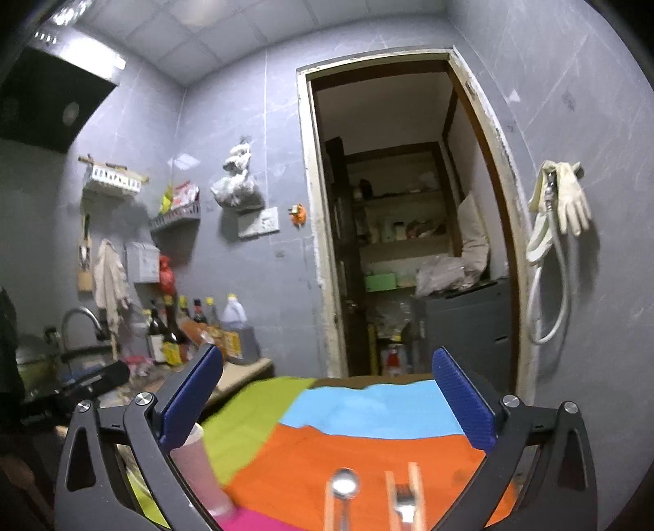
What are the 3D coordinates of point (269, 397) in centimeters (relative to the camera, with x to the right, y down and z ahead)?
(-12.2, 27.9, 50.3)

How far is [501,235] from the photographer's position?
1090mm

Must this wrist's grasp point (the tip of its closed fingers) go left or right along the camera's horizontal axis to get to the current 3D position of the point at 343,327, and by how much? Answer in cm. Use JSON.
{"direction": "right", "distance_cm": 6.7}

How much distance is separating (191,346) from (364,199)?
1.754 m

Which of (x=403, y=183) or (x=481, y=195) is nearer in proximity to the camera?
(x=481, y=195)

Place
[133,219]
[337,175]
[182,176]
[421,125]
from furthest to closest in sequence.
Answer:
[421,125] → [337,175] → [182,176] → [133,219]

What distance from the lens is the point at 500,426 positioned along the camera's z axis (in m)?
0.053

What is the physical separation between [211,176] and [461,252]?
1.780m

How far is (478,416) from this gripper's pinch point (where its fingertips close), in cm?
8.5

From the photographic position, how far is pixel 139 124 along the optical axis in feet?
2.676

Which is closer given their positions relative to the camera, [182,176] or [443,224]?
[182,176]

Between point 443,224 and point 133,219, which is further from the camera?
point 443,224

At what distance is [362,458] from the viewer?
28.5 cm

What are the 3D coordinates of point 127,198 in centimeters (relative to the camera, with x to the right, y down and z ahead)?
(-83.9, -31.7, 79.0)

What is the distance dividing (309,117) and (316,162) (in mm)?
216

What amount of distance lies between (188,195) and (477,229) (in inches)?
63.45

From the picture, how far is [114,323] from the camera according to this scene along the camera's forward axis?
673mm

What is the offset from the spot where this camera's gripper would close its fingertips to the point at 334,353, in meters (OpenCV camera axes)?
(0.032, 0.241, 0.701)

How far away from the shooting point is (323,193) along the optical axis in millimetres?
870

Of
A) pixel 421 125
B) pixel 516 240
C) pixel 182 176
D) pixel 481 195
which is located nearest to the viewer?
pixel 516 240

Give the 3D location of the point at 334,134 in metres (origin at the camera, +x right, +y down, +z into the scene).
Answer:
(0.083, -1.196, 1.936)

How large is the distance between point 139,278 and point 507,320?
1.672 metres

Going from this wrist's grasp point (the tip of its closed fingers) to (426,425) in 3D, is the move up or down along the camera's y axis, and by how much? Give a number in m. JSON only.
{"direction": "down", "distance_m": 0.208}

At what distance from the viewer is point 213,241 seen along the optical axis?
3.138 ft

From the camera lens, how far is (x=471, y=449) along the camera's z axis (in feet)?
0.767

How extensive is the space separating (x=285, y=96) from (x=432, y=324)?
3.995 ft

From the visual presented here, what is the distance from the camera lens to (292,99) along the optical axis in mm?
884
